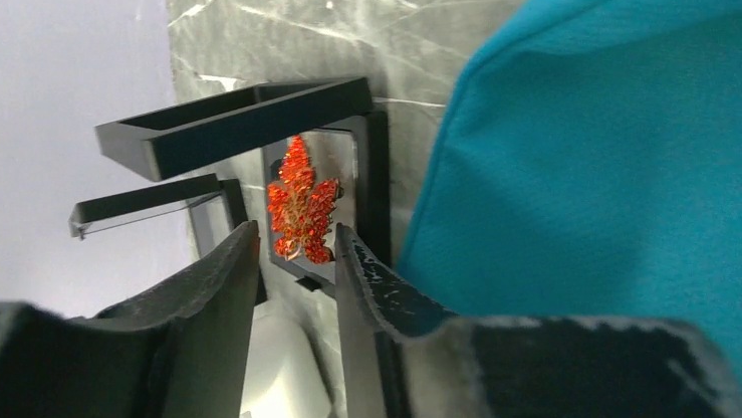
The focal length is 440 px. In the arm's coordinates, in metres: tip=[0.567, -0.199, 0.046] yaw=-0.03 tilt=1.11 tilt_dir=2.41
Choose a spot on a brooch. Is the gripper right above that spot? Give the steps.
Brooch: pixel (302, 206)
Going straight down, the gripper lands at: (297, 234)
Offset right in the image ≈ 0.006 m
Offset up in the image ≈ 0.011 m
Image right, in the arm's axes = (cos(yaw), sin(yaw)) = (cos(-0.03), sin(-0.03)) = (1.000, -0.030)
Image up, in the arm's axes = (-sin(yaw), cos(yaw)) = (0.030, 1.000)
Move = offset right × image right + offset up × image up = 0.006 × (1.000, -0.030) + 0.011 × (0.030, 1.000) = (0.006, 0.011) m
Target = tip + move = (0.567, -0.199) + (0.006, 0.011) = (0.573, -0.188) m
Distance to move = √(0.006² + 0.011²) = 0.013 m
Lined up (within 0.02 m)? 0.013 < 0.02, so yes
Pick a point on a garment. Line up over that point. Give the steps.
Garment: pixel (577, 220)
Going straight down, the gripper lands at: (297, 234)
Offset right in the image ≈ 0.079 m
Offset up in the image ≈ 0.025 m
Image right, in the arm's axes = (cos(yaw), sin(yaw)) = (cos(-0.03), sin(-0.03)) = (1.000, -0.030)
Image up, in the arm's axes = (-sin(yaw), cos(yaw)) = (0.030, 1.000)
Move = offset right × image right + offset up × image up = 0.079 × (1.000, -0.030) + 0.025 × (0.030, 1.000) = (0.080, 0.023) m
Target = tip + move = (0.567, -0.199) + (0.080, 0.023) = (0.647, -0.176) m
Distance to move = √(0.080² + 0.023²) = 0.083 m
Already lined up (within 0.02 m)? 0.083 ≥ 0.02, so no
